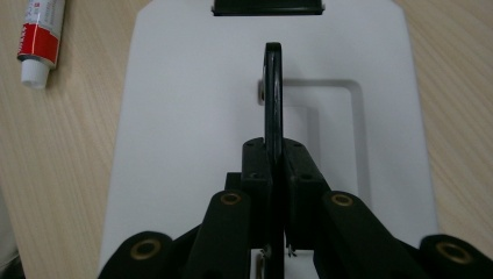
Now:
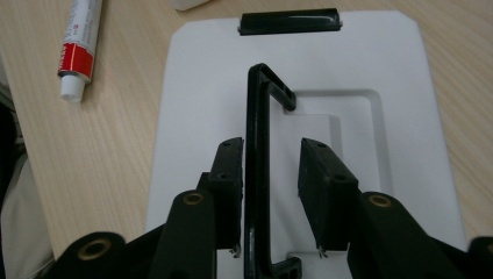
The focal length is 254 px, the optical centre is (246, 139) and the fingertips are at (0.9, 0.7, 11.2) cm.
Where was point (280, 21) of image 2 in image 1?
[258, 1]
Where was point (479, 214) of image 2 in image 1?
[453, 216]
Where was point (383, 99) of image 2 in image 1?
[364, 91]
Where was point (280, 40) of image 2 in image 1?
[258, 22]
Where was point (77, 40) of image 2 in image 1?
[39, 21]
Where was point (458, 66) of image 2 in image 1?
[440, 61]
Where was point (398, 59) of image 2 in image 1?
[381, 49]
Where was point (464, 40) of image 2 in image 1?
[448, 33]
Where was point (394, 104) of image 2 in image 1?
[375, 97]
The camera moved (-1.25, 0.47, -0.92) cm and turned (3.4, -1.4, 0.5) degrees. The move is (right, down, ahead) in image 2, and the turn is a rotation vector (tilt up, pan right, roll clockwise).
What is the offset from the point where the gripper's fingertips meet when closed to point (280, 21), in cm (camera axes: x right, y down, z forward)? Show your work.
Match in image 1: (258, 1)
Lens distortion: small
Without the rotation = (258, 1) rotated by (-3.4, 1.4, -0.5) degrees = (263, 20)
Parallax in x = 263 - 280 = -17 px
Pixels from centre = 263 - 246 = 17 px
Depth = (focal length * move right - pixels from centre * move ahead) / parallax = (254 * (-1.25) - 17 * (-0.92)) / (-17) = (-317.5 - (-15.64)) / (-17) = -301.86 / (-17) = 17.8 cm
Right of the camera = (x - centre x) * depth / focal length = (280 - 246) * 17.8 / 254 = 2.4 cm
Down from the camera = (y - centre y) * depth / focal length = (21 - 139) * 17.8 / 254 = -8.3 cm
From the fingertips = (right, down, depth) - fingertips = (2.4, -8.3, 17.8) - (0.9, 0.7, 11.2) = (1.5, -9.0, 6.6) cm
Would the fingertips close on that exact spot? no
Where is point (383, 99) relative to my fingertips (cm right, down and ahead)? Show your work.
Match in image 1: (364, 91)
Lens distortion: small
Without the rotation = (364, 91) rotated by (-3.4, 1.4, -0.5) degrees = (370, 105)
Parallax in x = 370 - 383 = -13 px
Pixels from centre = 370 - 246 = 124 px
Depth = (focal length * move right - pixels from centre * move ahead) / parallax = (254 * (-1.25) - 124 * (-0.92)) / (-13) = (-317.5 - (-114.08)) / (-13) = -203.42 / (-13) = 15.6 cm
Right of the camera = (x - centre x) * depth / focal length = (383 - 246) * 15.6 / 254 = 8.4 cm
Down from the camera = (y - centre y) * depth / focal length = (99 - 139) * 15.6 / 254 = -2.5 cm
From the fingertips = (right, down, depth) - fingertips = (8.4, -2.5, 15.6) - (0.9, 0.7, 11.2) = (7.5, -3.2, 4.4) cm
Would the fingertips close on that exact spot? no
